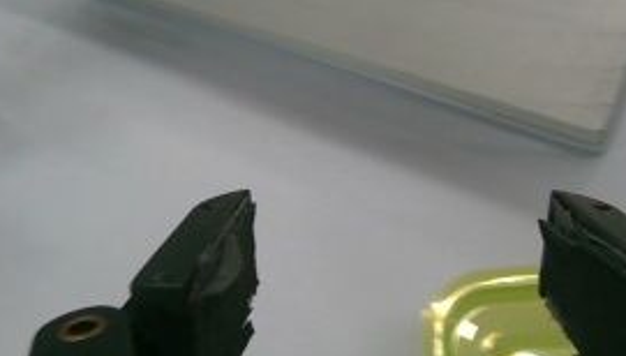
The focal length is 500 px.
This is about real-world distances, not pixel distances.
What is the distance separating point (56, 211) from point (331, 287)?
175 mm

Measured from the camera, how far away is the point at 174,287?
0.226 feet

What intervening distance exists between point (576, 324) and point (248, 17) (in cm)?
29.4

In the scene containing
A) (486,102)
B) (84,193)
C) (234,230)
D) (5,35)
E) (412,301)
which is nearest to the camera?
(234,230)

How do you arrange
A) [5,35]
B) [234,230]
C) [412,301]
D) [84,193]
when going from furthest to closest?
[5,35] → [84,193] → [412,301] → [234,230]

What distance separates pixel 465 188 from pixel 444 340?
100 mm

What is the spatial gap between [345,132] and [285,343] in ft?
0.38

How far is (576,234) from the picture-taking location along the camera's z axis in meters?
0.09

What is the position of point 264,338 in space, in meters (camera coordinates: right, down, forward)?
(-0.021, 0.073, 0.226)

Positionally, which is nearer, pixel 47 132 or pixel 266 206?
pixel 266 206

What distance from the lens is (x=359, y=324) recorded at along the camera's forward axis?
217 mm

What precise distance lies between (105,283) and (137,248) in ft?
0.08

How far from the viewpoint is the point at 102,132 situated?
330 mm

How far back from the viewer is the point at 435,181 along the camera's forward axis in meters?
0.25

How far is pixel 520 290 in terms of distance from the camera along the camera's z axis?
15.6cm

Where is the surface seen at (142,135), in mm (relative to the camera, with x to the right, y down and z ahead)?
(-104, -26, 319)

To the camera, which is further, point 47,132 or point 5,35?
point 5,35

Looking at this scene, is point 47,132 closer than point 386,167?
No

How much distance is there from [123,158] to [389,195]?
0.17 m

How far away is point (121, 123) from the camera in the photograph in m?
0.33

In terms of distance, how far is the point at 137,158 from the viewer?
12.18 inches

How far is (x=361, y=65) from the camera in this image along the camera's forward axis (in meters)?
0.29

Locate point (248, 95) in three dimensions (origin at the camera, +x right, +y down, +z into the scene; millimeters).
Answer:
(-39, -50, 314)
